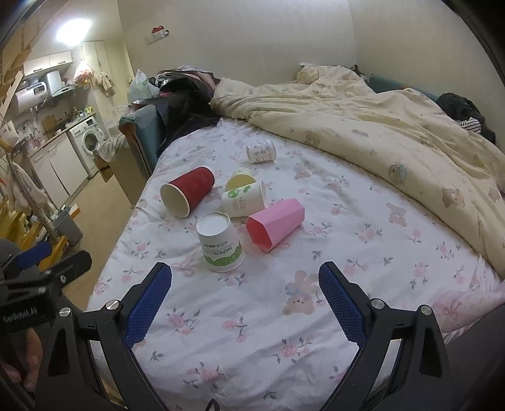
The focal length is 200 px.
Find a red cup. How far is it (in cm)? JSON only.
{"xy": [188, 191], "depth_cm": 39.3}
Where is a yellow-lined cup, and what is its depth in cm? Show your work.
Pixel: (242, 177)
Endpoints: (227, 182), (251, 174)
Apparent span = sqrt((251 - 227)^2 + (182 - 174)^2) = 25 px
True span: about 5.3 cm
Distance from the camera = focal length * true span / apparent span = 200 * 5.3 / 25 = 42.4 cm
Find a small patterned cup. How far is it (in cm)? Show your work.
Pixel: (261, 151)
Endpoints: (247, 155), (275, 149)
Apparent span = sqrt((275 - 247)^2 + (155 - 149)^2) = 29 px
True span: about 8.1 cm
Distance from the camera = focal length * true span / apparent span = 200 * 8.1 / 29 = 55.9 cm
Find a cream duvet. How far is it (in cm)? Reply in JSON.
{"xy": [379, 133], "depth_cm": 45.9}
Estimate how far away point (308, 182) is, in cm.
45.6
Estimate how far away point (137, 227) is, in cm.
39.8
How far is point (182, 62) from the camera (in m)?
1.239
